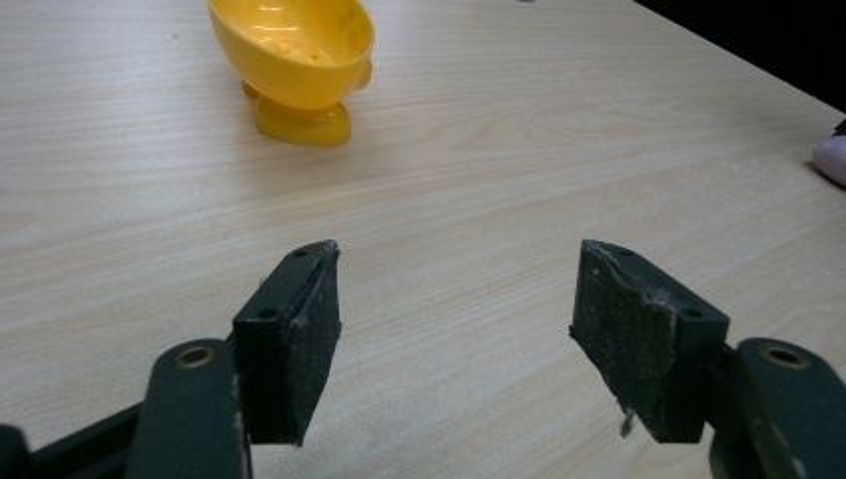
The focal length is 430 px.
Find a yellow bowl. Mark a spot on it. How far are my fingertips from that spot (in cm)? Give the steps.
Where the fingertips would meet: pixel (459, 268), depth ≈ 11.4 cm
Yellow bowl: pixel (294, 42), depth ≈ 25.0 cm
Forward = object depth - fingertip depth = 25.0 - 11.4 = 13.6 cm
Right of the fingertips ≈ -8.4 cm
Down from the fingertips ≈ -12.2 cm
Distance = √(forward² + right² + down²) = √(13.6² + (-8.4)² + (-12.2)²) = 20.1 cm
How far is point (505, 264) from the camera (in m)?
0.203
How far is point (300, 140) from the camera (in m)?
0.226
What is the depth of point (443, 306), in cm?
17.6
